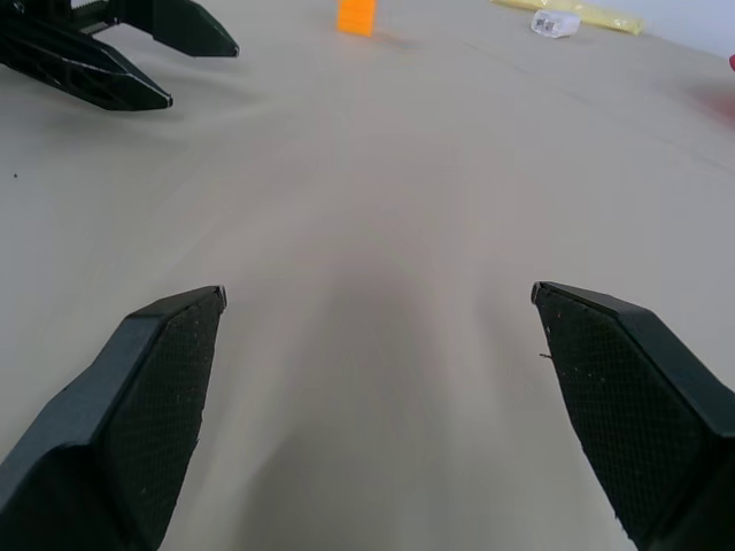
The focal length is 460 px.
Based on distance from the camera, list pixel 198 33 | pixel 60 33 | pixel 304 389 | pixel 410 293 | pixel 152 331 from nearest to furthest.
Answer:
pixel 152 331 < pixel 304 389 < pixel 410 293 < pixel 60 33 < pixel 198 33

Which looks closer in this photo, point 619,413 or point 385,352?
point 619,413

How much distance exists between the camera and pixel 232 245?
14.9 centimetres

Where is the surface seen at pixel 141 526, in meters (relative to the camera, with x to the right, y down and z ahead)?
(-0.030, 0.035, 0.063)

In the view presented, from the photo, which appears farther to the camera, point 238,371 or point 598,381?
point 238,371

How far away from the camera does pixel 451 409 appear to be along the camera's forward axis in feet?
0.37

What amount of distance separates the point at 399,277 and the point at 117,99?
0.484ft

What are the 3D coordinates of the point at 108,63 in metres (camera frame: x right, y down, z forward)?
(-0.103, -0.086, 0.184)

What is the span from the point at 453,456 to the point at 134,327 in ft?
0.24

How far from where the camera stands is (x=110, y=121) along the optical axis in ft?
0.63

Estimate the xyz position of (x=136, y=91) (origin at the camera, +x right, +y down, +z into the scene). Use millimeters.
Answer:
(-96, -78, 192)

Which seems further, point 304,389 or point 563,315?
point 304,389

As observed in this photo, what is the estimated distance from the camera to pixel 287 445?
10.2cm

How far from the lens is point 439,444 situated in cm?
10.6

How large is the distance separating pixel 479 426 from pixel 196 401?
6.6 cm

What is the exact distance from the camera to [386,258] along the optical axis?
15.4 cm

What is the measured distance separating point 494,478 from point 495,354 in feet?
0.12

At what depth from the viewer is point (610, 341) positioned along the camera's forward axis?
0.243 feet

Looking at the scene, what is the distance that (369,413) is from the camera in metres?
0.11

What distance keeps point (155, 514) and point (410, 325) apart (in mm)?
83

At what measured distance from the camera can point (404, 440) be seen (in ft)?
0.35

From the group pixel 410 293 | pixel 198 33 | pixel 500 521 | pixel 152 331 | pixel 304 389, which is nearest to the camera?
pixel 152 331

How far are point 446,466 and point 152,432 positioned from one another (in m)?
0.07
